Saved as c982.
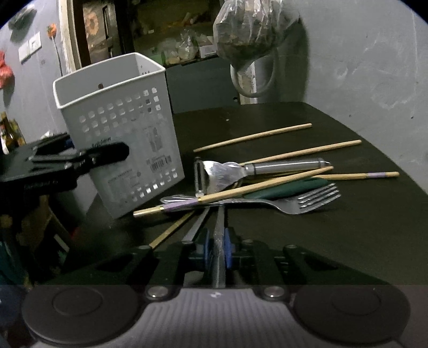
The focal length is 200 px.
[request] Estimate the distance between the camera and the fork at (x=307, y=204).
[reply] 7.4 inches
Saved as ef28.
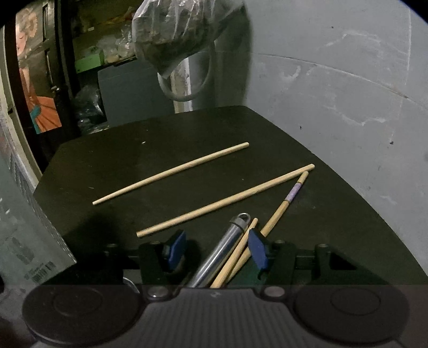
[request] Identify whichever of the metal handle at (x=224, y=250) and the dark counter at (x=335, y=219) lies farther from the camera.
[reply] The dark counter
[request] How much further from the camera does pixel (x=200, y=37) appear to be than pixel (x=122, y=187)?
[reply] 2.8 inches
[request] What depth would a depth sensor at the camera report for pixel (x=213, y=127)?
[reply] 14.6 inches
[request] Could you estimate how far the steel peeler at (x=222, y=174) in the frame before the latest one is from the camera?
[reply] 8.7 inches
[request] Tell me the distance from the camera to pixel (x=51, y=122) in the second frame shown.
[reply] 42.2 inches
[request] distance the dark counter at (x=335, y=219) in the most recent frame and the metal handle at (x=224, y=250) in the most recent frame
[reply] 5.1 inches
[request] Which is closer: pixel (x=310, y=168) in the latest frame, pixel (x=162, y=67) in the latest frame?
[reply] Pixel (x=310, y=168) in the latest frame
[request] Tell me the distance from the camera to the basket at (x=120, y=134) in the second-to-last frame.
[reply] 6.8 inches
